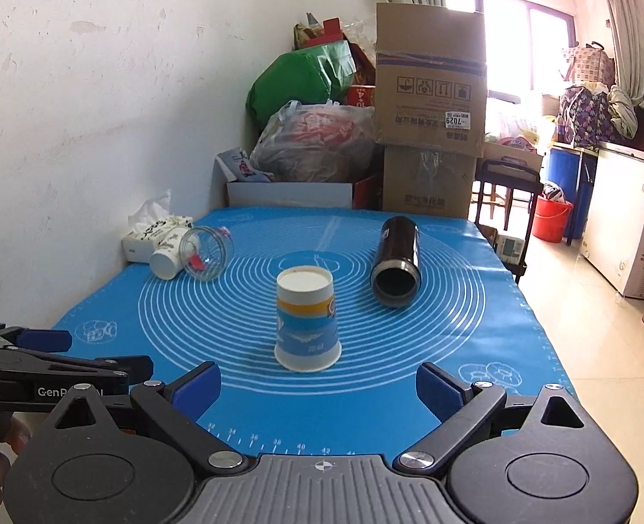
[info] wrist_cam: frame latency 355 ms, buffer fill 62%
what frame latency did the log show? 355 ms
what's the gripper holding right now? nothing, it's empty
For this image, determine the depth of the blue-and-white paper cup seen at (308, 322). Approximately 28.3 centimetres.
the depth at the tissue pack seen at (152, 238)? Approximately 52.4 centimetres.
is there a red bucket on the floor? yes, there is
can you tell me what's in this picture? a gripper faces a table with a blue mat, where a few containers and some tissues sit in front of piled-up bags and cardboard boxes in a bright room.
